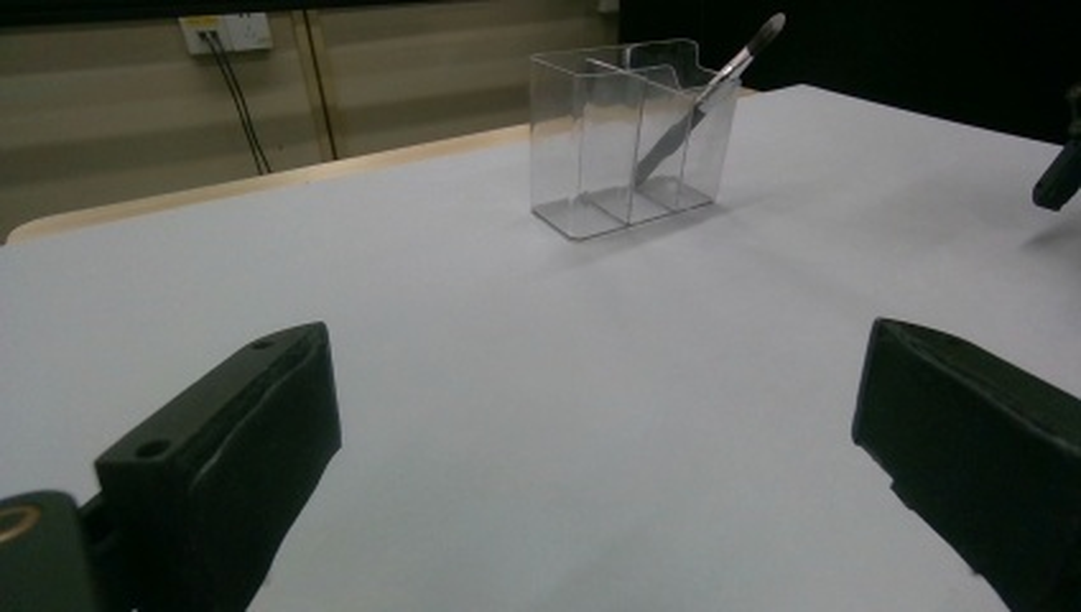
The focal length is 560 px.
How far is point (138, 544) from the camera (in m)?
0.056
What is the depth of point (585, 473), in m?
0.205
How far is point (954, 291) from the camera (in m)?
0.307
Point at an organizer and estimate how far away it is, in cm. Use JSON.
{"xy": [613, 95], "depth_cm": 30.1}
